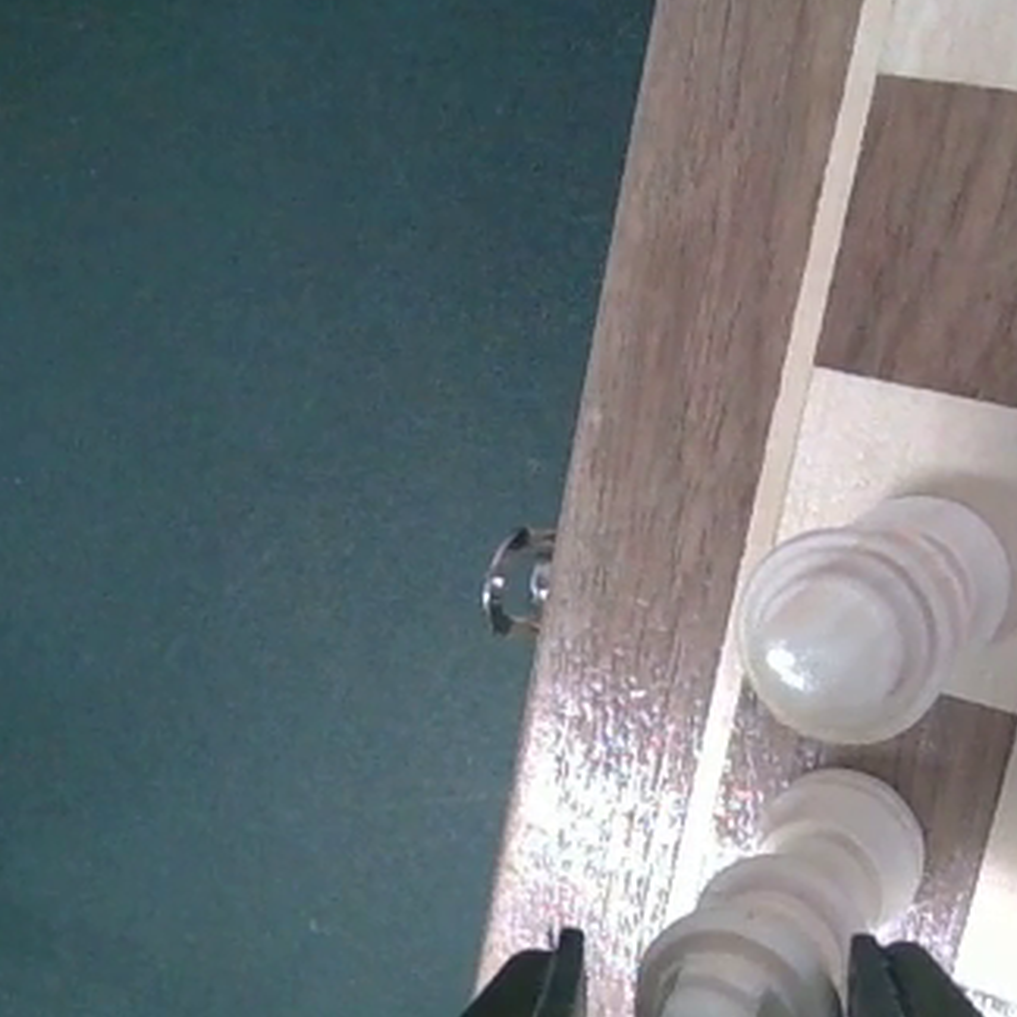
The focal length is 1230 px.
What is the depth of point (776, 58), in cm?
12.9
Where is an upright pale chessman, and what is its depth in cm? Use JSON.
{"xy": [770, 908], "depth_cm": 9.8}
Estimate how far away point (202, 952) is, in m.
0.198
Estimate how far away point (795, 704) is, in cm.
8.6
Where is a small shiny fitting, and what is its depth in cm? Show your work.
Location: (519, 579)
Opposite edges: (511, 636), (521, 527)
Apparent span = √((521 - 511)² + (636 - 527)²) = 109 px
True span ≈ 1.4 cm
Distance from the camera = focal length · true span / apparent span = 1230 · 1.4 / 109 = 15.8 cm
